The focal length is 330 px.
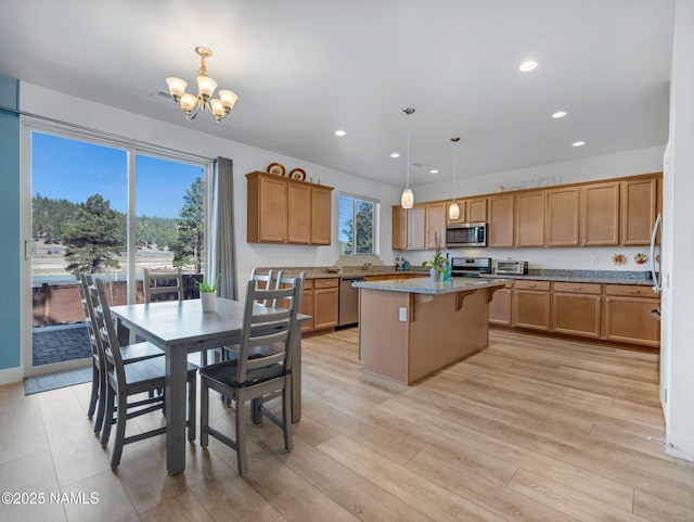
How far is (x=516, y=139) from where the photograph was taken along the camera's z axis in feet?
14.7

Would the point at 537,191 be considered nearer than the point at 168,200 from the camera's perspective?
No

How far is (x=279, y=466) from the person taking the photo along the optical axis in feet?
6.34

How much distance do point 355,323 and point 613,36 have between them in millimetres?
4755

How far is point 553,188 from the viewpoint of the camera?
210 inches

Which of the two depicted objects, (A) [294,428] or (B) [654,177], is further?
(B) [654,177]

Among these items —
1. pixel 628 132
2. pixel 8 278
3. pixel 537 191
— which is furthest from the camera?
pixel 537 191

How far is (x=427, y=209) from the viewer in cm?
690

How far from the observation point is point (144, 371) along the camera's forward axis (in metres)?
2.12

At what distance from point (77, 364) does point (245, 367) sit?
2944 millimetres

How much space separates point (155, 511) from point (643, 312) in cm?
570

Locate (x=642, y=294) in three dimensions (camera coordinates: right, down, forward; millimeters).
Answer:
(3995, 455, 4406)

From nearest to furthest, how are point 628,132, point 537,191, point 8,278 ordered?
point 8,278 → point 628,132 → point 537,191

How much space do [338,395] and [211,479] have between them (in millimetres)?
1306

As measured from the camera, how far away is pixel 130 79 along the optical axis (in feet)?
10.0

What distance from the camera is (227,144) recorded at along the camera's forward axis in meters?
4.68

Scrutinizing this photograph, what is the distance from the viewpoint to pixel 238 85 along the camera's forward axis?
124 inches

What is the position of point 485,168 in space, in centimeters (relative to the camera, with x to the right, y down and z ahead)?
(255, -170, 602)

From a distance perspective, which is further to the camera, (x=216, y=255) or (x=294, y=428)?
(x=216, y=255)

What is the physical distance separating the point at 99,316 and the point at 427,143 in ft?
14.1

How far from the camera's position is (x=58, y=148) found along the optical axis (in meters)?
3.50

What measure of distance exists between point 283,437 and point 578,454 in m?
1.92

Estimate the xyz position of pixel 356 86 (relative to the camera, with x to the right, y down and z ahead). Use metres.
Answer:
(0.09, -1.68, 3.14)
